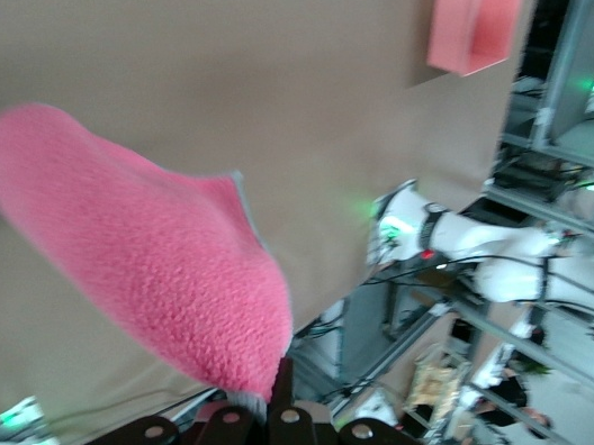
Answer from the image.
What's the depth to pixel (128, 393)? Approx. 0.779 metres
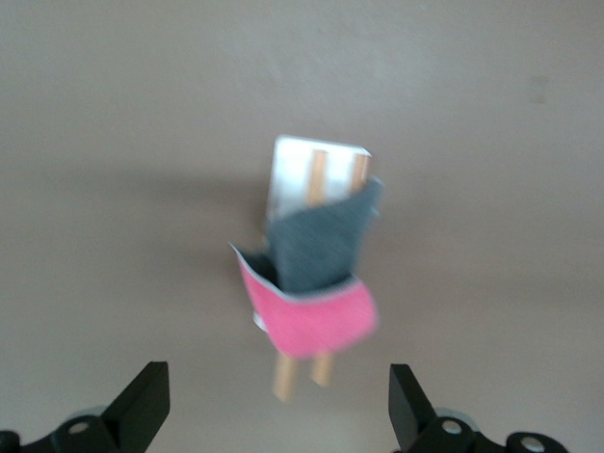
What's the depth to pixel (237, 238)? Approx. 0.445 metres
